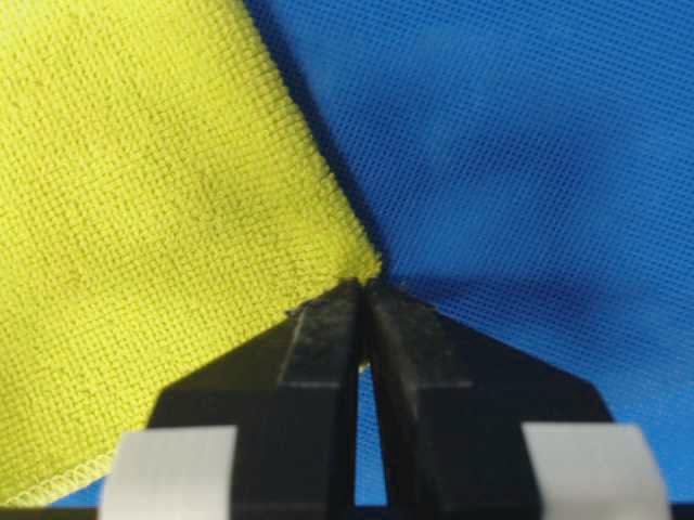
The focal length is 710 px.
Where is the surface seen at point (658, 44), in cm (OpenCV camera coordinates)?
(6.3, -4.5, 13.9)

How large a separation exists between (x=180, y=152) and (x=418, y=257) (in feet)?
0.193

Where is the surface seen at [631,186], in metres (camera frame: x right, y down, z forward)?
(0.060, -0.017, 0.146)

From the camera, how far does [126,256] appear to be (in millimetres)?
162

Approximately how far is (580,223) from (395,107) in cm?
4.6

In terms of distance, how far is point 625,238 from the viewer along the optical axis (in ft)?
0.488

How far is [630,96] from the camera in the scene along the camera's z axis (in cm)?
14.2

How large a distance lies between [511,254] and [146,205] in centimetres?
8.2

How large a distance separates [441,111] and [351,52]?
0.022m

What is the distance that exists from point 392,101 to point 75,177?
7.4 centimetres

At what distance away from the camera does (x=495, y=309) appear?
154 millimetres

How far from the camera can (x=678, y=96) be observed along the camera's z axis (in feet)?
0.463

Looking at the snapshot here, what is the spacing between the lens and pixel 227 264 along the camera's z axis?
0.532 ft

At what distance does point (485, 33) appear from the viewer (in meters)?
0.141

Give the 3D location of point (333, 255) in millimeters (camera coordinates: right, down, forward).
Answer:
(-2, -3, 163)

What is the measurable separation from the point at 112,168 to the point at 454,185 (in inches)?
3.05

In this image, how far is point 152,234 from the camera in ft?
0.530

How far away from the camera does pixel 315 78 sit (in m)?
0.150
